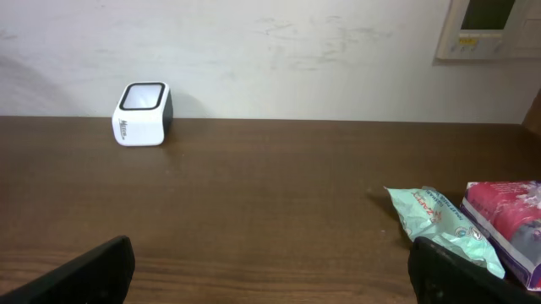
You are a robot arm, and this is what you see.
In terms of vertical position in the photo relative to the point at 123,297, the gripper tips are further up.
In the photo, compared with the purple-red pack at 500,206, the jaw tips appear lower.
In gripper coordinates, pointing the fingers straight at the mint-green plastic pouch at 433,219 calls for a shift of 17.9 cm right and 12.1 cm down.
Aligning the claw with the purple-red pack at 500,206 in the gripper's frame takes 25.2 cm right and 10.6 cm down.
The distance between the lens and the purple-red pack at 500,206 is 29.5 cm.
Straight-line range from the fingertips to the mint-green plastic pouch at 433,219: 27.5 cm.
